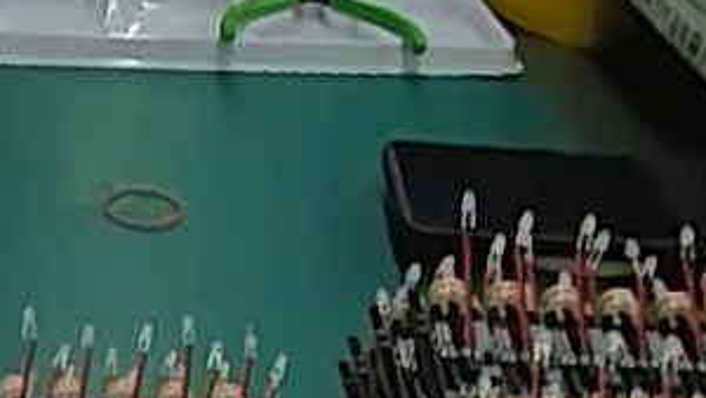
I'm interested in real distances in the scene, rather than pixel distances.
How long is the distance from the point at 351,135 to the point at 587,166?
0.133 m

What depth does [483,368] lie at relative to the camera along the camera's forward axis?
0.359 m

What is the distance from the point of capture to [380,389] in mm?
366

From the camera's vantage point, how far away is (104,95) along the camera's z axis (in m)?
0.673

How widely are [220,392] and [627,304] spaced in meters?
0.121

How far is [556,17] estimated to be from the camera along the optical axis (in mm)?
844

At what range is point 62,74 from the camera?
66.7cm

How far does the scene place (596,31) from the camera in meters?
0.827

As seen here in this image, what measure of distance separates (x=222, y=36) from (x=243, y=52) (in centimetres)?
1.3

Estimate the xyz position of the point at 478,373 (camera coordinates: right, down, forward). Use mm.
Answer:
(31, 43, 355)

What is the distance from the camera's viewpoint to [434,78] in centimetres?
71.6

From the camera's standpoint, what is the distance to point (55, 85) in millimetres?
667

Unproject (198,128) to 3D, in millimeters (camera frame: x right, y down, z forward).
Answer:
(-75, -35, 681)

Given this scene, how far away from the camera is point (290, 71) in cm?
70.6

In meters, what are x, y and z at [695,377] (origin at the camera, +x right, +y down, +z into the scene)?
(0.087, 0.046, 0.370)
